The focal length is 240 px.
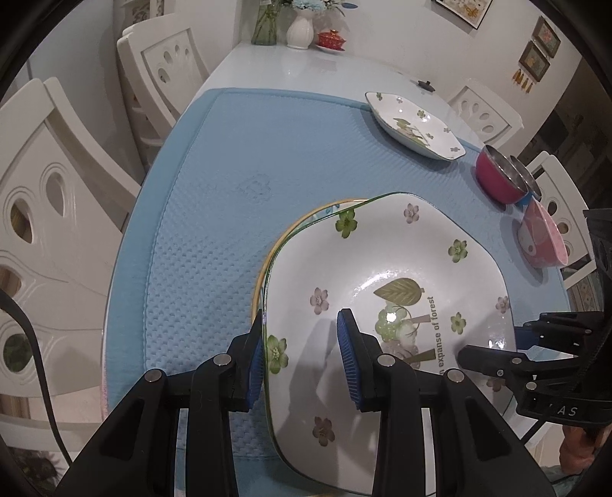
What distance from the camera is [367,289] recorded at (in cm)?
14.0

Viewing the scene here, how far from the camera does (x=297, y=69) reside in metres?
0.409

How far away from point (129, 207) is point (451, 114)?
32.93 inches

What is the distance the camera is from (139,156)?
898mm

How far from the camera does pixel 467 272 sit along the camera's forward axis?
0.147 metres

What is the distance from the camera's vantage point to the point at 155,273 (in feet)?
0.468

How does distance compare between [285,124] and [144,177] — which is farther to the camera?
[144,177]

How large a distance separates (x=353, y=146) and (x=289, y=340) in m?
0.243

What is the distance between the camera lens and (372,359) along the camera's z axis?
81 millimetres

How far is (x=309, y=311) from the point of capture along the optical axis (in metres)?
0.120

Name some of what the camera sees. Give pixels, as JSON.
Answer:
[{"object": "blue bowl", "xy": [530, 187]}, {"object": "pink bowl", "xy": [543, 241]}]

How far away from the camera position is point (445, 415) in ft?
0.173

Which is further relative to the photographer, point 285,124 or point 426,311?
point 285,124

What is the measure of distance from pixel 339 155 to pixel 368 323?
0.191 metres

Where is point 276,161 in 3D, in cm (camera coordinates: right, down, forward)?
(-2.7, -9.3, 22.0)

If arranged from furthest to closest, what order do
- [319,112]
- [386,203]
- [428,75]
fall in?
[428,75] > [319,112] > [386,203]

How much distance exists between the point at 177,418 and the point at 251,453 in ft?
0.242

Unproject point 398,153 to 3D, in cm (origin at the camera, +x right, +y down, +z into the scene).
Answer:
(12.9, -13.9, 28.0)
